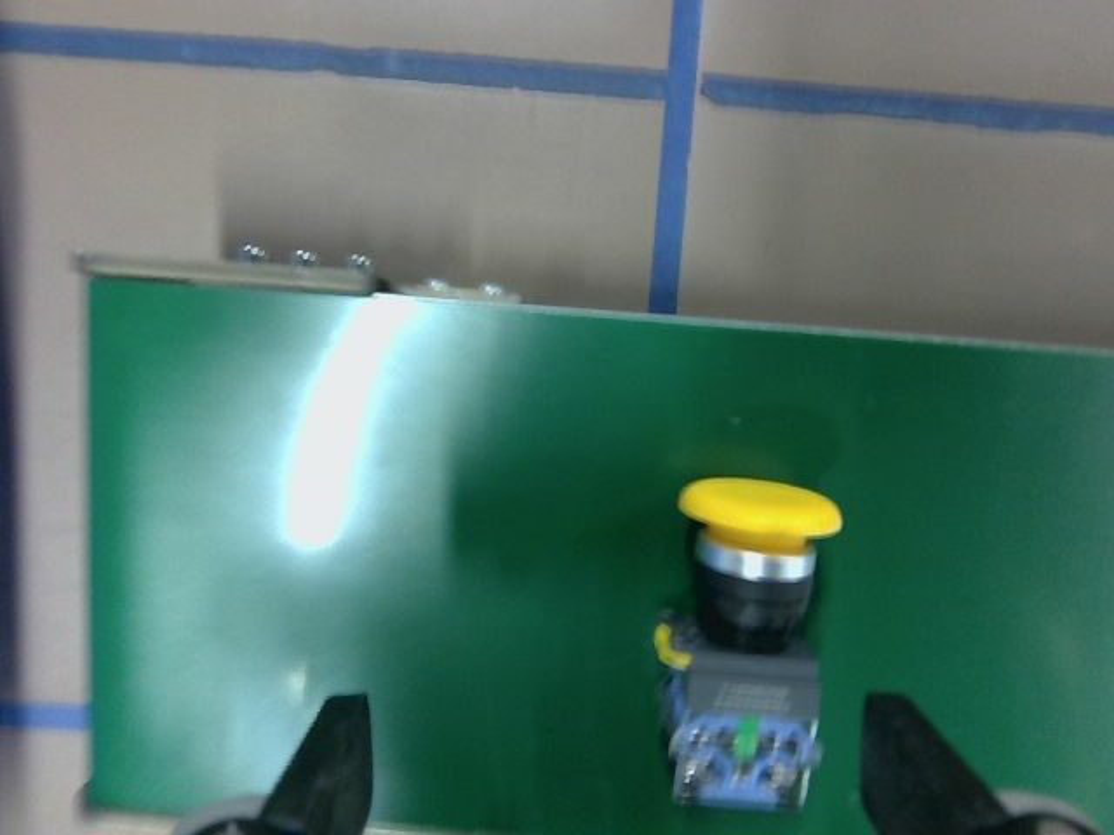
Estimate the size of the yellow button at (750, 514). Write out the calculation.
Actual span ≈ 4.5 cm
Endpoints: (678, 503), (840, 528)
Span in pixels = √((840 − 678)² + (528 − 503)²) = 164 px
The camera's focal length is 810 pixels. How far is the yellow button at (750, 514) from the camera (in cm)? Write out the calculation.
Distance = focal length × actual span ÷ span in pixels = 810 × 4.5 ÷ 164 = 22.2 cm
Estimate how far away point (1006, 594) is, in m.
0.239
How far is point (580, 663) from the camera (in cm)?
23.9
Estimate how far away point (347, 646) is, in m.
0.238
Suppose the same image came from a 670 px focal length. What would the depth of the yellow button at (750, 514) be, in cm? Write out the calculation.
Distance = focal length × actual span ÷ span in pixels = 670 × 4.5 ÷ 164 = 18.4 cm
